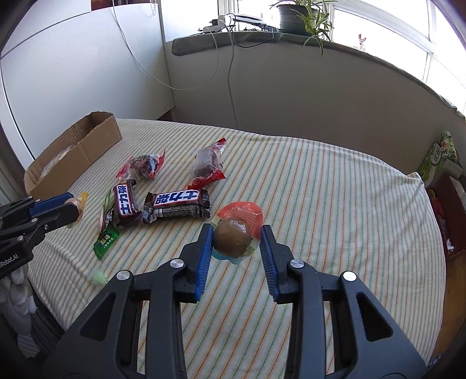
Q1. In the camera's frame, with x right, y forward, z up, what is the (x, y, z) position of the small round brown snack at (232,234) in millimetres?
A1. (-1, 110, -31)

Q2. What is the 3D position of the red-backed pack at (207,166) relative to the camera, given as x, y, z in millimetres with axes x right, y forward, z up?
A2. (-31, 211, 21)

